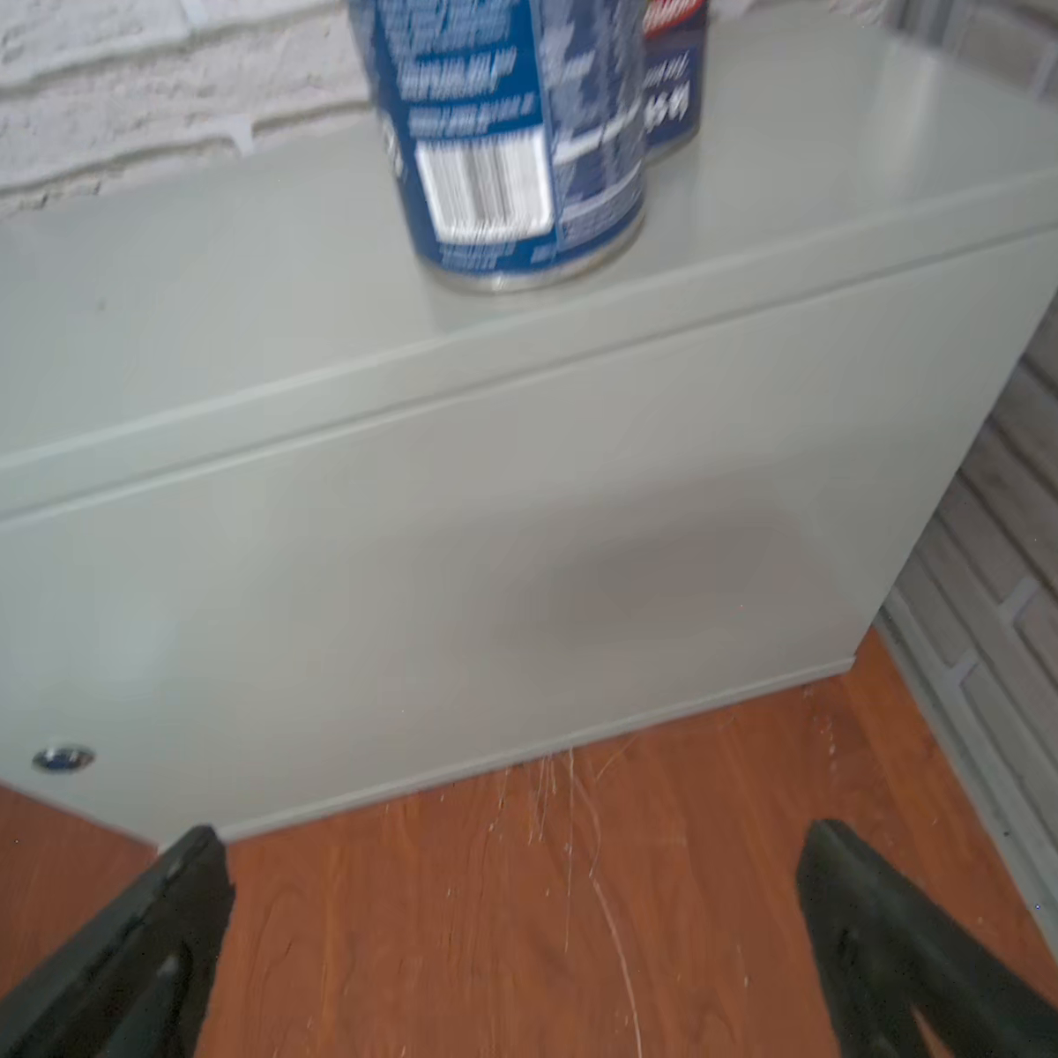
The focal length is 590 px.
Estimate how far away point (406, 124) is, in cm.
16.4
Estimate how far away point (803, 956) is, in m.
0.356
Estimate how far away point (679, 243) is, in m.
0.195
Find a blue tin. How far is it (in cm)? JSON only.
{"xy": [502, 82], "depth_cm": 15.0}
